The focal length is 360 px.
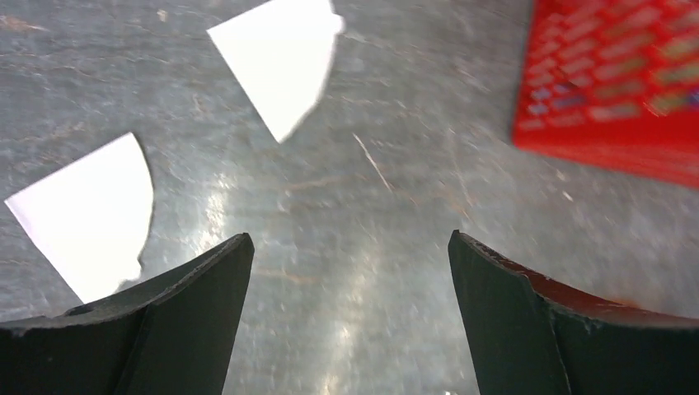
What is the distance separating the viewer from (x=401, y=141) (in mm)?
362

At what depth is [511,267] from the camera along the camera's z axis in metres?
0.104

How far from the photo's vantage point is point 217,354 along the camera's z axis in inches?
4.34

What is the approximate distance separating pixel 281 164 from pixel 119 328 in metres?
0.282

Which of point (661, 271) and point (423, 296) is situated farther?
point (661, 271)

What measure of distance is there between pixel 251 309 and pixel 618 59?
0.361m

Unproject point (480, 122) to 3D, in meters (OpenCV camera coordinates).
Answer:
(0.134, -0.081, 0.378)

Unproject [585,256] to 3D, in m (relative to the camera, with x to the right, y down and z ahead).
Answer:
(0.269, 0.068, 0.412)

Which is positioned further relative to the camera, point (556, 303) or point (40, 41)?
point (40, 41)

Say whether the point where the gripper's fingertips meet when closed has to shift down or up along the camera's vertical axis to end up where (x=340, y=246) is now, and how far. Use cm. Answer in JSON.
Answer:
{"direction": "down", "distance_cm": 2.9}

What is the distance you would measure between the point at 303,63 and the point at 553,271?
0.355 metres

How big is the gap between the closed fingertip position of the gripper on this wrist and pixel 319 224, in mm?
203

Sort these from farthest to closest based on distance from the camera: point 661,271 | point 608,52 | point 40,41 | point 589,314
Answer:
point 661,271 > point 40,41 > point 608,52 > point 589,314

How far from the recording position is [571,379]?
2.63 inches

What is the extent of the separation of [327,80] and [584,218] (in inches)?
12.95

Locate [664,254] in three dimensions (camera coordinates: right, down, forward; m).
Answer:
(0.382, 0.070, 0.435)

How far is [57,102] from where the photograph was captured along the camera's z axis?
0.301m

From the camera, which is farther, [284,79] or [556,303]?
[284,79]

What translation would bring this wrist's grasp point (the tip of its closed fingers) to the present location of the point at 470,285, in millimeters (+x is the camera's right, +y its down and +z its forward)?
(42, 12, -26)

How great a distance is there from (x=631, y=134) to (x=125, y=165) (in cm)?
39.0

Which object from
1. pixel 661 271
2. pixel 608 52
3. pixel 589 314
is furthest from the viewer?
pixel 661 271

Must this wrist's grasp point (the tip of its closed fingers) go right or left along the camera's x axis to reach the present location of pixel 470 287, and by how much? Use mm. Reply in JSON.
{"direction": "right", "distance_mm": 42}

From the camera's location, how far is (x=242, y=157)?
332mm

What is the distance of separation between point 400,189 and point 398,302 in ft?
0.384

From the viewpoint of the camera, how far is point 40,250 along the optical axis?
0.301m

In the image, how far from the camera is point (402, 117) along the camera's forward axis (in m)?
0.361

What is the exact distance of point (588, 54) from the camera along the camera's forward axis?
0.911 ft
